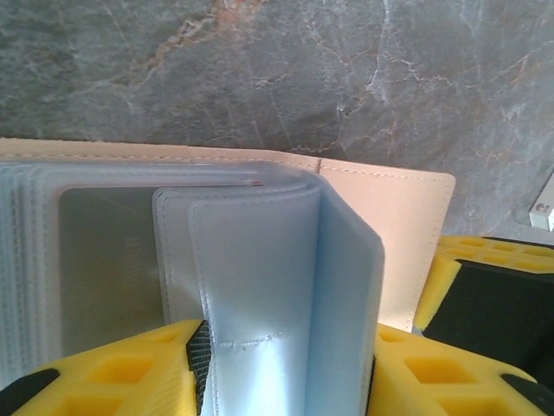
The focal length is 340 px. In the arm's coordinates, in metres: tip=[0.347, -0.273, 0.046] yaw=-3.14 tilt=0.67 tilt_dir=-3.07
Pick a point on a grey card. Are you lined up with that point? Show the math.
Grey card: pixel (104, 251)
Where the gripper would land if it went straight down: (265, 324)
Offset right in the picture ≈ -0.033 m
Offset up in the picture ≈ 0.028 m
Picture right, in the arm's axes = (cos(yaw), sin(yaw)) = (cos(-3.14), sin(-3.14)) = (-1.000, -0.002)
Picture up, in the arm's axes = (-sin(yaw), cos(yaw)) = (0.002, -1.000)
Move = offset right × picture right + offset up × picture up = -0.033 × (-1.000, -0.002) + 0.028 × (0.002, -1.000) = (0.033, -0.028) m
Goal = tip + move = (0.347, -0.273) + (0.033, -0.028) = (0.380, -0.301) m
Length of the move = √(0.033² + (-0.028)²) = 0.043 m
Lined up (within 0.02 m)? 0.043 ≥ 0.02, so no
